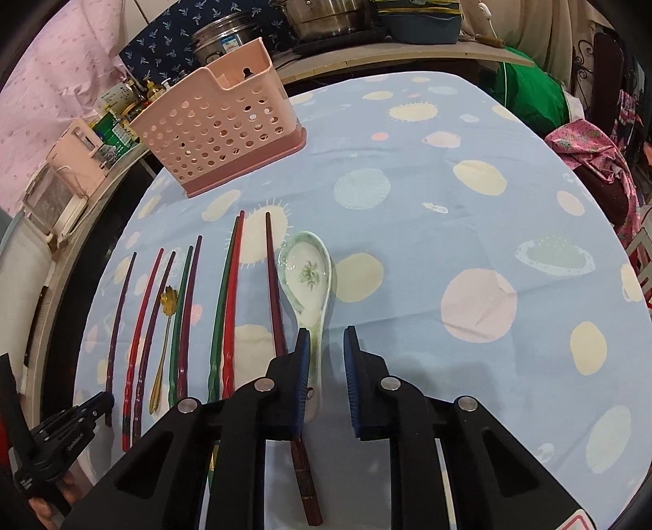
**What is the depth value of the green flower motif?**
The depth is 166mm.

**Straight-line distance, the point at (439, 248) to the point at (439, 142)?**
Close to 130mm.

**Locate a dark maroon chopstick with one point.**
(274, 285)

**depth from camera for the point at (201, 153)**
Maybe 253mm.

